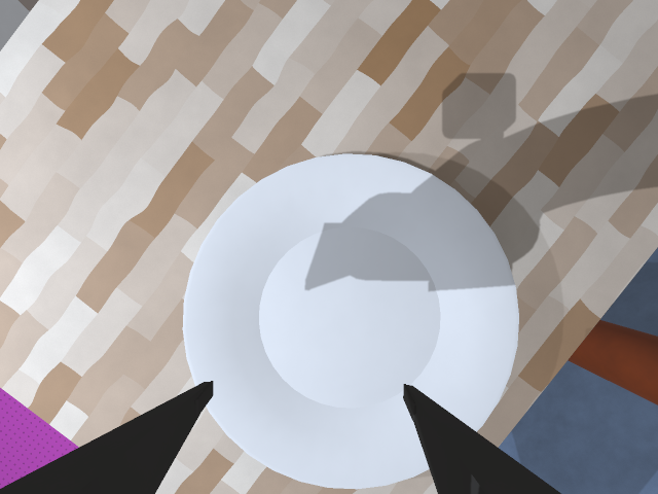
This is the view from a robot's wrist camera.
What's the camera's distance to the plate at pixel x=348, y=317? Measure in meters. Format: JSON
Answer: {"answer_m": 0.232}
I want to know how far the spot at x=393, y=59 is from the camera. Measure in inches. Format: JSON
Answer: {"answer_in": 9.2}
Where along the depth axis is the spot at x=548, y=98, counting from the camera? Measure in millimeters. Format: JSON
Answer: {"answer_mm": 234}
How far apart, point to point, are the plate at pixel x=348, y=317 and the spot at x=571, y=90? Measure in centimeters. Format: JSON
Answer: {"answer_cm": 26.1}
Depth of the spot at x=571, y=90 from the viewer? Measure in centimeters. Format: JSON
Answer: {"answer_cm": 23.4}
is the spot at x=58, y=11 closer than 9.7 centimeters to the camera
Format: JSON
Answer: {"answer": false}
